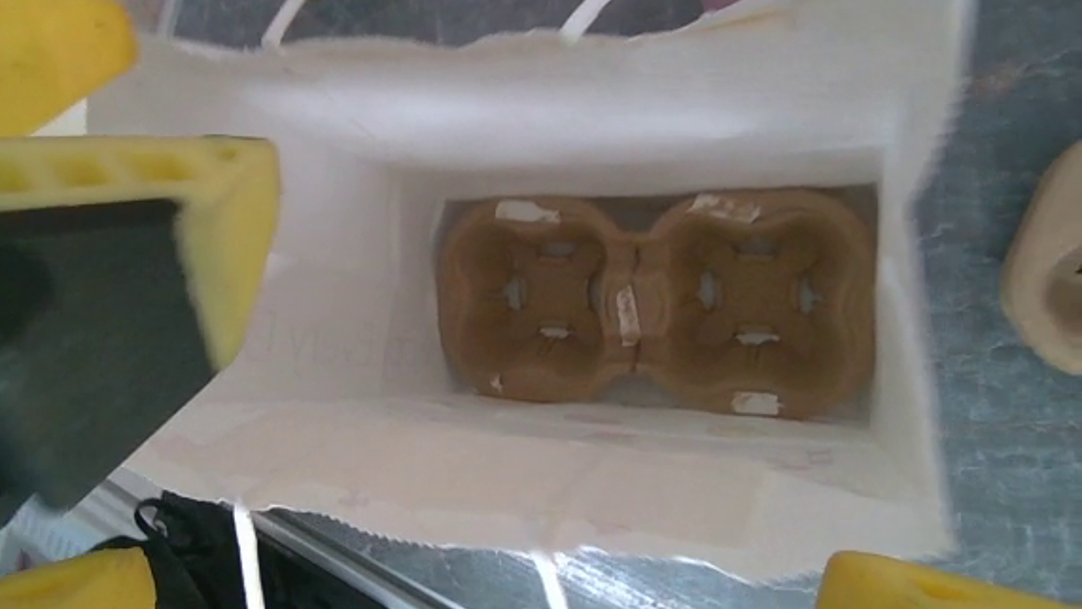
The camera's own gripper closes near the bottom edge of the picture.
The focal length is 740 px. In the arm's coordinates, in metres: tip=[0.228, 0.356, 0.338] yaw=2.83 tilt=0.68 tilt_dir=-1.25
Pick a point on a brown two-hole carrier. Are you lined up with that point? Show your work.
Brown two-hole carrier: pixel (657, 297)
Where the gripper would land if lowered straight down: (632, 499)
Error right in the image ≈ -0.038 m (measured parallel to the ground, though from here the point appears right of the landing spot)
Error up in the image ≈ 0.062 m
Image right, in the arm's axes = (cos(yaw), sin(yaw)) = (cos(2.83), sin(2.83)) = (-0.952, 0.307)
Image up, in the arm's axes = (-sin(yaw), cos(yaw)) = (-0.307, -0.952)
Move = error right × image right + error up × image up = -0.038 × (-0.952, 0.307) + 0.062 × (-0.307, -0.952) = (0.017, -0.071) m
Target = tip + move = (0.228, 0.356) + (0.017, -0.071) = (0.245, 0.285) m
Length of the move = √(0.017² + (-0.071)²) = 0.073 m
Lined up (within 0.02 m)? 0.073 ≥ 0.02, so no
